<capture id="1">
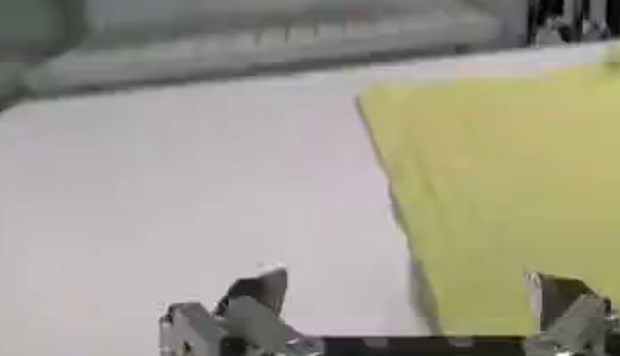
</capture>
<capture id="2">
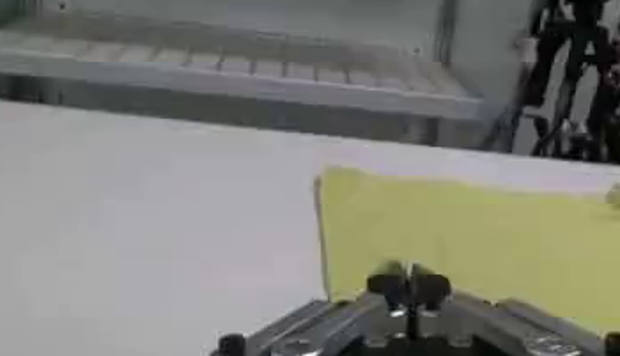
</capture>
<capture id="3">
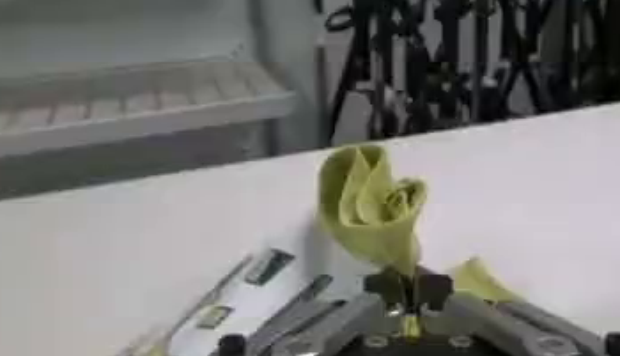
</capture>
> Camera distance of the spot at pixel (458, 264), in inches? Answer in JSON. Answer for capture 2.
{"result_in": 14.7}
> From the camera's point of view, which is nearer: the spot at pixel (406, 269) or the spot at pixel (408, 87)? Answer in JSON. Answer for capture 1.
{"result": "spot at pixel (406, 269)"}
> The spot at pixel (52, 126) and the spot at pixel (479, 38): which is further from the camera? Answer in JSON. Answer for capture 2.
{"result": "spot at pixel (479, 38)"}
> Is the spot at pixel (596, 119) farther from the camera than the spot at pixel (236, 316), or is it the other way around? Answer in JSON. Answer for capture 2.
{"result": "spot at pixel (596, 119)"}
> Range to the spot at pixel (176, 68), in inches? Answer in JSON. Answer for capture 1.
{"result_in": 43.4}
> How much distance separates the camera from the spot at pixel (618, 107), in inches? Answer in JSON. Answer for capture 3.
{"result_in": 28.0}
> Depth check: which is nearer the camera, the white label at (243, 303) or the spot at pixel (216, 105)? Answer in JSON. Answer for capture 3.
{"result": "white label at (243, 303)"}
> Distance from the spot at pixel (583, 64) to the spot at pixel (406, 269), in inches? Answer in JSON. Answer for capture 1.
{"result_in": 15.9}
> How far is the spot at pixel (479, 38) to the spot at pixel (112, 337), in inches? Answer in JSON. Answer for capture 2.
{"result_in": 39.1}
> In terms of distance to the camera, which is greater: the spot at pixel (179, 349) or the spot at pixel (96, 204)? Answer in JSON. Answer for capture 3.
{"result": "spot at pixel (96, 204)"}
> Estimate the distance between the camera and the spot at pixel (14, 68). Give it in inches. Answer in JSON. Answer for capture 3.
{"result_in": 50.0}
